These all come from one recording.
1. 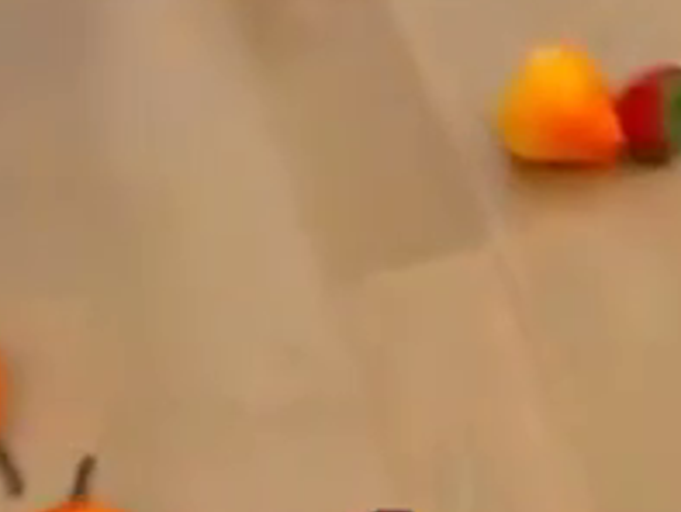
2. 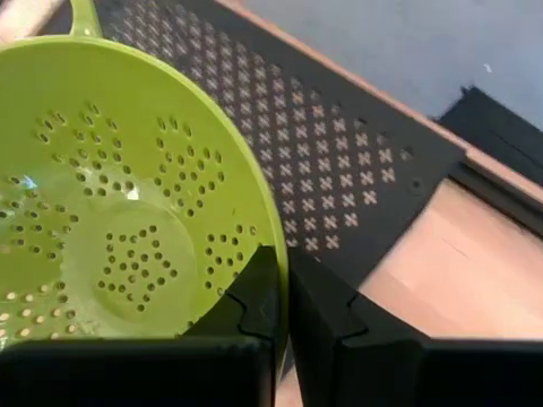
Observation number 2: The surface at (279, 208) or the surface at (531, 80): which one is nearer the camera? the surface at (279, 208)
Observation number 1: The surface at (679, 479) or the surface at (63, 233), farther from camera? the surface at (63, 233)
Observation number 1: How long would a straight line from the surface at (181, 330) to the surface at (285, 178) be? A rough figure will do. 6 centimetres
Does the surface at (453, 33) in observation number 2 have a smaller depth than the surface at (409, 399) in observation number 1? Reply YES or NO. NO
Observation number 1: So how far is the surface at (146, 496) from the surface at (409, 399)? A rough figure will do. 7 centimetres
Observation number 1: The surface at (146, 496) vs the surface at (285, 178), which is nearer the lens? the surface at (146, 496)
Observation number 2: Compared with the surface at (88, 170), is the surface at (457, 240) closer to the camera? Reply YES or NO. NO
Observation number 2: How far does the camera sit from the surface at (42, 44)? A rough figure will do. 11 centimetres
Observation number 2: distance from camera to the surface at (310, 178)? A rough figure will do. 22 centimetres
